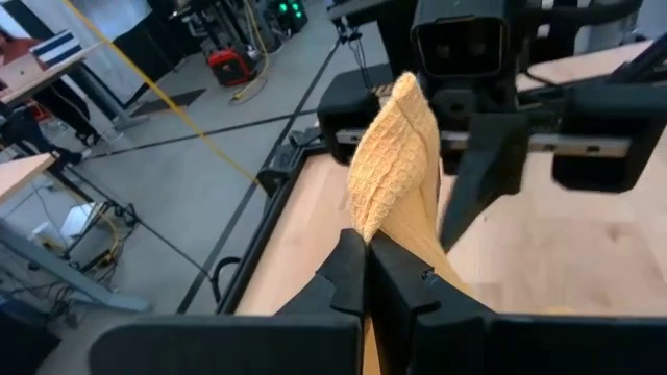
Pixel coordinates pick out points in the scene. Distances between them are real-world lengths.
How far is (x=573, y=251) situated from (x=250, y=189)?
78.72 inches

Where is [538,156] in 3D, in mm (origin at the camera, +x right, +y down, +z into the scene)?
(285, -49, 473)

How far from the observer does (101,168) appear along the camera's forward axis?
11.856 ft

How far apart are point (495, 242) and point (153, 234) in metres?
2.300

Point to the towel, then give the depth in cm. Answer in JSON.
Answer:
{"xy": [391, 171], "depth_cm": 10.5}

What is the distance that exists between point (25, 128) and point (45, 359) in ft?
8.283

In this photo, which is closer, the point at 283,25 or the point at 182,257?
the point at 182,257

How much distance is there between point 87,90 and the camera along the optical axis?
4.002m

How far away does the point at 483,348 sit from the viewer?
0.039m

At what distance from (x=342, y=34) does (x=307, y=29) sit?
4000 millimetres

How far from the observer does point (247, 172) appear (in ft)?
7.821

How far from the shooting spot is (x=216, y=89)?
423.2 centimetres

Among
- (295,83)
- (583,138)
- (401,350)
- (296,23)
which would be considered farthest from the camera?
(296,23)

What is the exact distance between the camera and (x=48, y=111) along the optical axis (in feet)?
12.307

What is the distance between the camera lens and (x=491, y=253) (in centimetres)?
39.8

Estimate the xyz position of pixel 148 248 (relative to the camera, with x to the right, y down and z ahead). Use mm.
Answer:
(-1184, 359, 2116)

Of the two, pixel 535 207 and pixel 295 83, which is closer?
pixel 535 207

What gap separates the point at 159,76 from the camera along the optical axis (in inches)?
189.69
